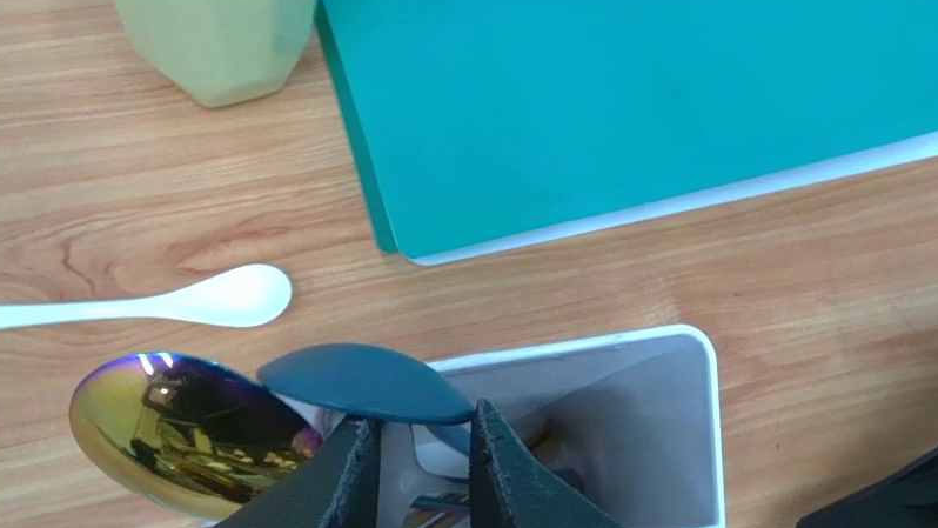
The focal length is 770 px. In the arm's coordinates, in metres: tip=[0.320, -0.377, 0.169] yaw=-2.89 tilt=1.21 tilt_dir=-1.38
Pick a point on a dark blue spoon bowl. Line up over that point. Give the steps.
Dark blue spoon bowl: at (362, 383)
Where the gripper would land: (424, 419)
Offset right in the picture: about -0.013 m
Offset up in the picture: about 0.004 m
Picture right, in the arm's axes = (cos(yaw), sin(yaw)) = (cos(-2.89), sin(-2.89)) = (-0.969, -0.249)
Picture up, in the arm's axes = (-sin(yaw), cos(yaw)) = (0.249, -0.969)
Move = offset right * picture right + offset up * picture up = -0.013 * (-0.969, -0.249) + 0.004 * (0.249, -0.969) = (0.014, -0.001) m
Target = tip + move = (0.320, -0.377) + (0.014, -0.001) = (0.334, -0.378) m
Length of the move = sqrt(0.014^2 + (-0.001)^2) = 0.014 m
Lined up to begin with (within 0.02 m)? 0.014 < 0.02, so yes
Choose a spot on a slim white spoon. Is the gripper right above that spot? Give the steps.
Slim white spoon: at (125, 306)
Where the gripper would land: (424, 419)
Offset right in the picture: about -0.096 m
Offset up in the picture: about 0.070 m
Picture right, in the arm's axes = (cos(yaw), sin(yaw)) = (cos(-2.89), sin(-2.89)) = (-0.969, -0.249)
Picture up, in the arm's axes = (-sin(yaw), cos(yaw)) = (0.249, -0.969)
Move = offset right * picture right + offset up * picture up = -0.096 * (-0.969, -0.249) + 0.070 * (0.249, -0.969) = (0.110, -0.044) m
Target = tip + move = (0.320, -0.377) + (0.110, -0.044) = (0.430, -0.421) m
Length of the move = sqrt(0.110^2 + (-0.044)^2) = 0.118 m
Lined up (within 0.02 m)? 0.118 >= 0.02, so no
